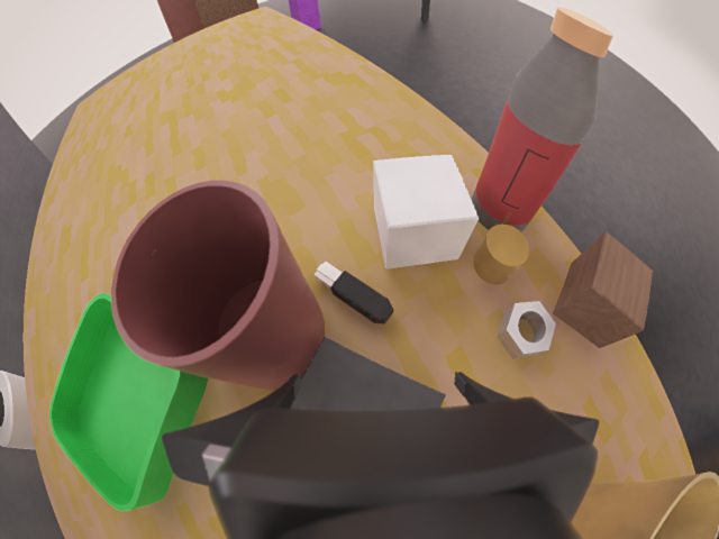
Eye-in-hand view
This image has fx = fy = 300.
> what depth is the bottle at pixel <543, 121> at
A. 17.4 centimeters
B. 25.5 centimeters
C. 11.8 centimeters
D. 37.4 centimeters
C
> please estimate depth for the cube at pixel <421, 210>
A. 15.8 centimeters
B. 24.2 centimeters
A
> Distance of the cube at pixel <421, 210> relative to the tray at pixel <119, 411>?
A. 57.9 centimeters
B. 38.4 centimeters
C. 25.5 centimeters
C
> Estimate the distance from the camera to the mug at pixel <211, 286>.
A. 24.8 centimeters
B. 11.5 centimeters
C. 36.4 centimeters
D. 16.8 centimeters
D
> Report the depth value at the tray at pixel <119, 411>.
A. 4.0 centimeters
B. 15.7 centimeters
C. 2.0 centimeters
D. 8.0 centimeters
B
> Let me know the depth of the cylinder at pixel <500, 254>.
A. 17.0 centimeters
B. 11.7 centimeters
A
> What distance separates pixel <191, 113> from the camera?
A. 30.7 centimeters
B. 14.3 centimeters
A
